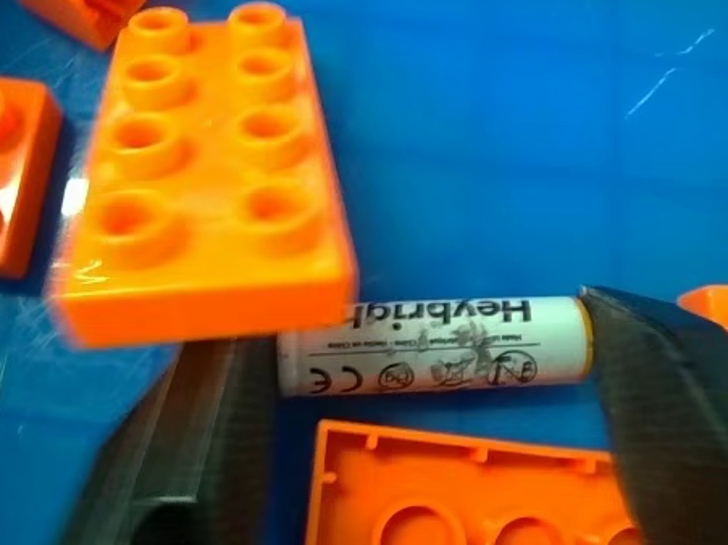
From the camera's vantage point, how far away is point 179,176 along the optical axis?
7.9 cm

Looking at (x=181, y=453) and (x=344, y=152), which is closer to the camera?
(x=181, y=453)

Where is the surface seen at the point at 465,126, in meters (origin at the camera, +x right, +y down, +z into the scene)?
(0.020, -0.028, 0.125)

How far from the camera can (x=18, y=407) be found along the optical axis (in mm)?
97

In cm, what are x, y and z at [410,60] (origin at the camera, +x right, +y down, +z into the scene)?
(0.9, -4.2, 12.7)

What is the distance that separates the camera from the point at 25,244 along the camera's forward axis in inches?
3.91

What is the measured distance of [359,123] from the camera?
12.1cm

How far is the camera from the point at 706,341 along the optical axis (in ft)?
0.26

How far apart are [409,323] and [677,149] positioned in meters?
0.07

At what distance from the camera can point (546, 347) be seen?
0.10 metres

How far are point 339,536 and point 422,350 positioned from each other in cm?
2.9

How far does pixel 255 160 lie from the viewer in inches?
3.13

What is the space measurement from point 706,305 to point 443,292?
0.04m

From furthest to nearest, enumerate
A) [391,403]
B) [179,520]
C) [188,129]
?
[391,403], [188,129], [179,520]

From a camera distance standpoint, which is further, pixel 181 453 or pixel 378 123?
pixel 378 123

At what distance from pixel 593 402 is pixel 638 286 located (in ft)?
0.08

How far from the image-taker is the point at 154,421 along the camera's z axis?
0.231ft

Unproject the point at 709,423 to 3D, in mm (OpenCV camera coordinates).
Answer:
(36, 16, 68)

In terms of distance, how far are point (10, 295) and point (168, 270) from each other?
0.159ft

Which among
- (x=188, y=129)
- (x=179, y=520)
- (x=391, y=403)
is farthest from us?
(x=391, y=403)

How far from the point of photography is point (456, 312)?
0.10 meters

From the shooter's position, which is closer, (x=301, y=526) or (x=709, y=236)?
(x=301, y=526)

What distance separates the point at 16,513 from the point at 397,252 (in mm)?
75
